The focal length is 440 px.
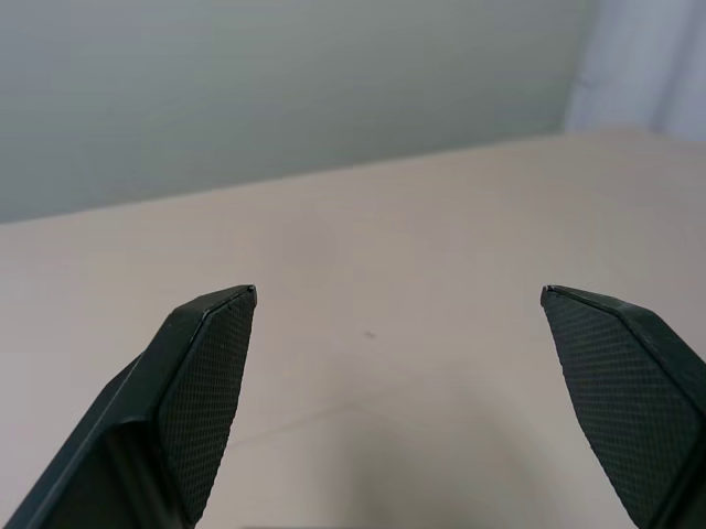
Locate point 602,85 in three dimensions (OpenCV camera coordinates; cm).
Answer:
(49.4, -35.8, 84.9)

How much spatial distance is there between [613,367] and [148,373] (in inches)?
3.01

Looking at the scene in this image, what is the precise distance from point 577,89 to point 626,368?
990 millimetres

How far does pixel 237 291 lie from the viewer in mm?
94

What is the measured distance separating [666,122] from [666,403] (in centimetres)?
94.0

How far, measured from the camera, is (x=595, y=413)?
0.267 ft

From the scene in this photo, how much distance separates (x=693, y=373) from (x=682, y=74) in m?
0.928

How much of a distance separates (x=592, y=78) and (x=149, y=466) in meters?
1.028

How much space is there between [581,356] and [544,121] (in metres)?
0.929

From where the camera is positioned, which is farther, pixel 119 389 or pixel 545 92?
pixel 545 92

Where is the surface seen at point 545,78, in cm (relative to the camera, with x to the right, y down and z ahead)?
(38.0, -37.1, 85.1)

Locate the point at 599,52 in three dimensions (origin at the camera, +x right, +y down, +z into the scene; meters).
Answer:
(0.481, -0.419, 0.837)

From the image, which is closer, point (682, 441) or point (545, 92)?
point (682, 441)

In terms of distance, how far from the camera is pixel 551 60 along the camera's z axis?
0.838m

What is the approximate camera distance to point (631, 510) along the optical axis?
0.070 m

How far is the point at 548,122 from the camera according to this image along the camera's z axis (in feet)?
2.922

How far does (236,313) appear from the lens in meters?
0.089

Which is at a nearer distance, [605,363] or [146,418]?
[146,418]

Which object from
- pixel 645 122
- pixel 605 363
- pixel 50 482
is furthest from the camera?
pixel 645 122

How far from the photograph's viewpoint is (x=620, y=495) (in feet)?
0.241

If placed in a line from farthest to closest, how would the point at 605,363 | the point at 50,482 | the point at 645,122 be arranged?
the point at 645,122 → the point at 605,363 → the point at 50,482

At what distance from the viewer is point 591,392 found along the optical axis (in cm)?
8.2

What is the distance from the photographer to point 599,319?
80 millimetres
